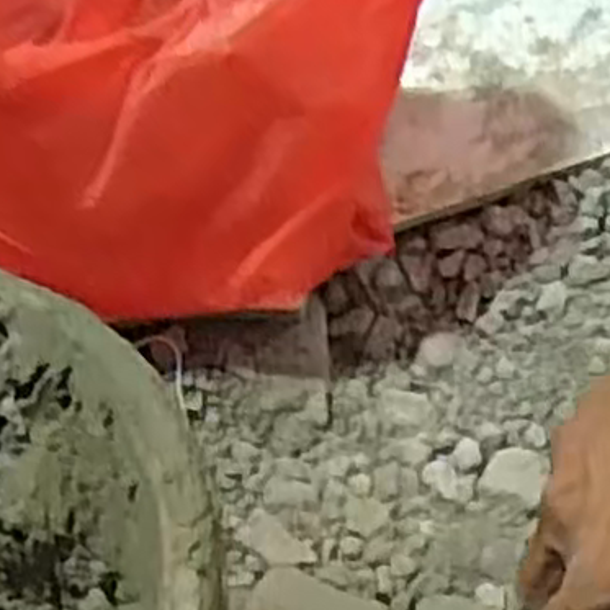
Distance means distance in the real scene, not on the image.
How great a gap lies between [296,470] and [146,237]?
0.444 feet

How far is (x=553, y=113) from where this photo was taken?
70.6 cm

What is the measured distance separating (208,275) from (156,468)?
24.7 cm

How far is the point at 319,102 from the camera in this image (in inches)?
20.78

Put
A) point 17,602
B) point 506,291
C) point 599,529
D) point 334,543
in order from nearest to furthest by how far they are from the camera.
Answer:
point 599,529 < point 17,602 < point 334,543 < point 506,291

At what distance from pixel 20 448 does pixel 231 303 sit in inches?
9.02

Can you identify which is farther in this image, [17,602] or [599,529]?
[17,602]

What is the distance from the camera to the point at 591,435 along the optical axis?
334 millimetres

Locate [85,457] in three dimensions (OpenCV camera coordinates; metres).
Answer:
(-0.066, 0.046, 0.371)

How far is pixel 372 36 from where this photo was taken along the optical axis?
1.744 ft

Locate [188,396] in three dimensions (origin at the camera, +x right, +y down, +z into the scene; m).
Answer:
(-0.058, 0.046, 0.616)

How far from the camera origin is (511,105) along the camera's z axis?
2.332 ft

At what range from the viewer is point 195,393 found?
0.62 metres

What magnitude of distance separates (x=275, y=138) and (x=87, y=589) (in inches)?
8.82

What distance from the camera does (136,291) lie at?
587mm

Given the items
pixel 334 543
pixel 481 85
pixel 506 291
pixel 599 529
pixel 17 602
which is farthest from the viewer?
pixel 481 85

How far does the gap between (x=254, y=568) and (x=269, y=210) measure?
0.17m

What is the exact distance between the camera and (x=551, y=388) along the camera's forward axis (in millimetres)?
620

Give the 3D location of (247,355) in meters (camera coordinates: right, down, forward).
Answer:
(-0.029, 0.026, 0.629)

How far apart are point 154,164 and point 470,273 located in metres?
0.20

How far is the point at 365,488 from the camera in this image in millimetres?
595

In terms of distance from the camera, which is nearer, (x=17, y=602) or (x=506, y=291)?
(x=17, y=602)
